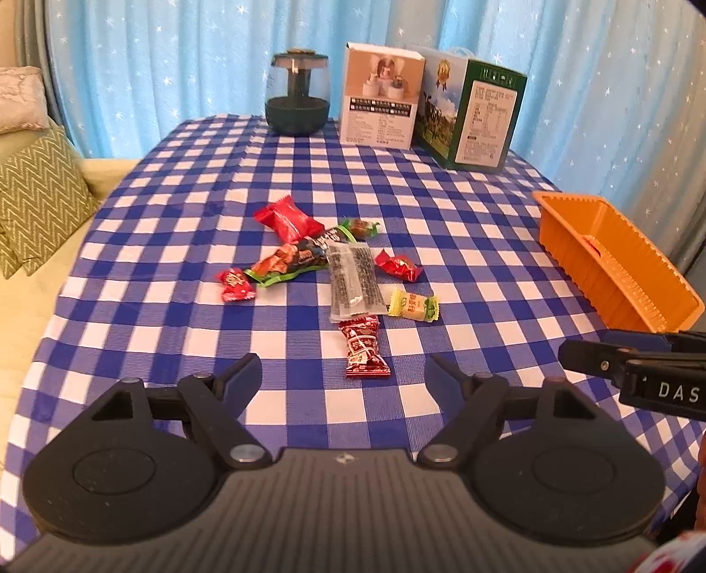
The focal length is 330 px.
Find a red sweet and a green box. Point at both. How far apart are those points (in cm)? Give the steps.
Red sweet: at (280, 215), depth ~ 34.1 cm
Green box: at (469, 98), depth ~ 44.3 cm
Difference in the image plane ~ 34.7 cm
Depth difference = 44.3 - 34.1 = 10.2 cm
Straight-line distance = sqrt(difference in the image plane**2 + depth difference**2) = sqrt(34.7**2 + 10.2**2) = 36.2 cm
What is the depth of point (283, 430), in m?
0.205
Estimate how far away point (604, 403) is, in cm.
22.8
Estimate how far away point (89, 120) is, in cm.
87.4
